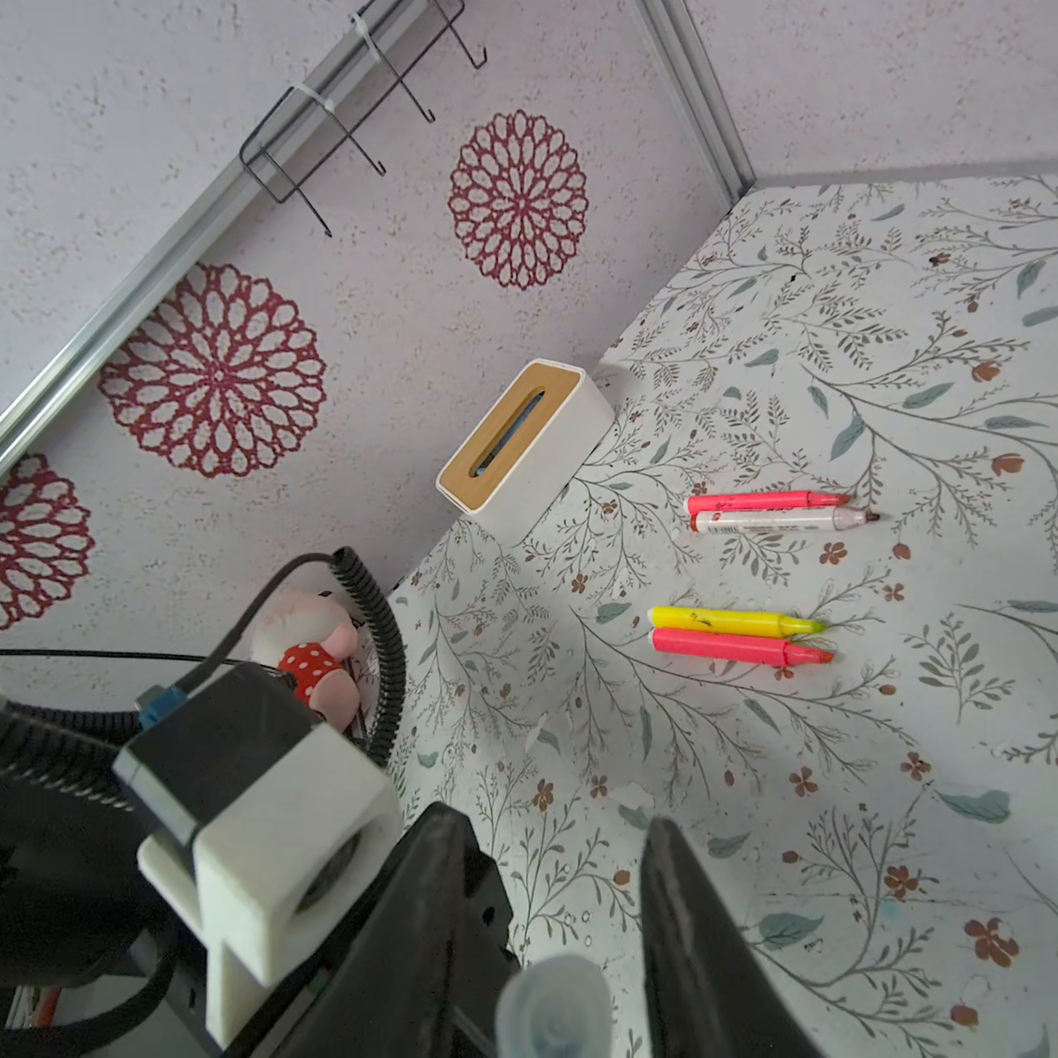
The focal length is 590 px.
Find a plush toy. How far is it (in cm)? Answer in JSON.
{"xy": [301, 633], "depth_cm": 63.9}
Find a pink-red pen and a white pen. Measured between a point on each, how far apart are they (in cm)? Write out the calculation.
Pink-red pen: at (736, 648), depth ≈ 37.6 cm
White pen: at (830, 519), depth ≈ 38.4 cm
Gap in the image plane ≈ 10.0 cm
Depth gap = 38.4 - 37.6 = 0.8 cm
Total distance = √(gap in the image plane² + depth gap²) = √(10.0² + 0.8²) = 10.0 cm
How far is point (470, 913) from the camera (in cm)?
15.9
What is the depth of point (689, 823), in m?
0.34
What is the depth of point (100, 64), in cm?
49.1
